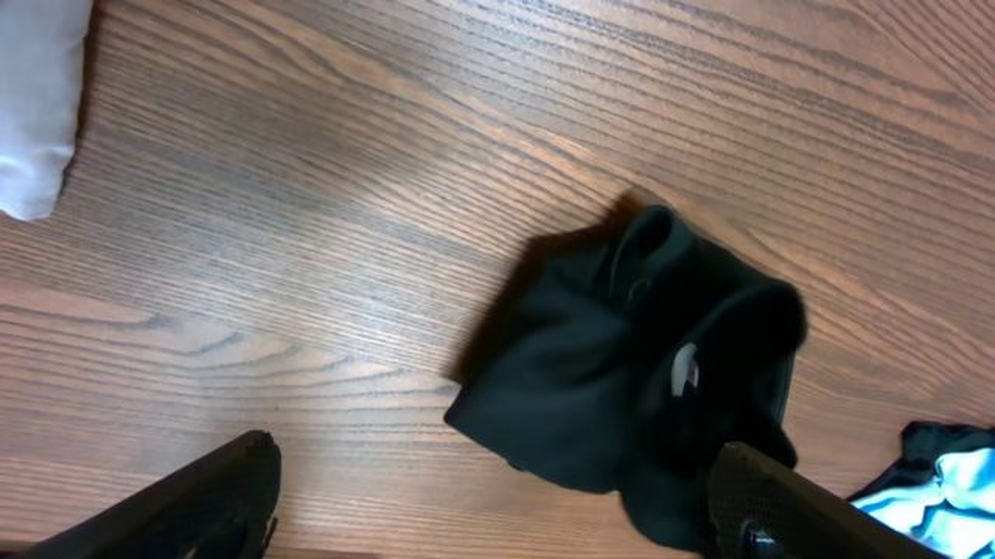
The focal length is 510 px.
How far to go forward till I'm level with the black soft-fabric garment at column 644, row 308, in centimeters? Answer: 19.2
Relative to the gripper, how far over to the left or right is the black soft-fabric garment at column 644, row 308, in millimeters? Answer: right by 87
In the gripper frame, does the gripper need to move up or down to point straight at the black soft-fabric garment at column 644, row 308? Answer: down
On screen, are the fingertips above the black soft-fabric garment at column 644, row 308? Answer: no
